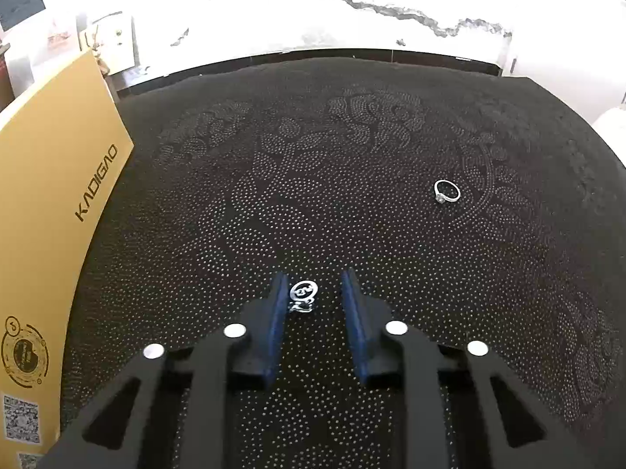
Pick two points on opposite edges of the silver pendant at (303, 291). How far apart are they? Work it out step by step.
Physical size ~ 1.5 cm
Endpoints: (302, 312), (304, 280)
Apparent size = sqrt((304 - 302)**2 + (312 - 280)**2) = 32 px
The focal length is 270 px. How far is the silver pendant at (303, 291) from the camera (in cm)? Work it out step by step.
Depth = focal length * physical size / apparent size = 270 * 1.5 / 32 = 12.7 cm
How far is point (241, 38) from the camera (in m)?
1.162
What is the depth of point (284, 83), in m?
0.265
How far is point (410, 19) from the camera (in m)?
1.125
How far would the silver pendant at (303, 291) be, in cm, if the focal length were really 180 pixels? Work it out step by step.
Depth = focal length * physical size / apparent size = 180 * 1.5 / 32 = 8.4 cm
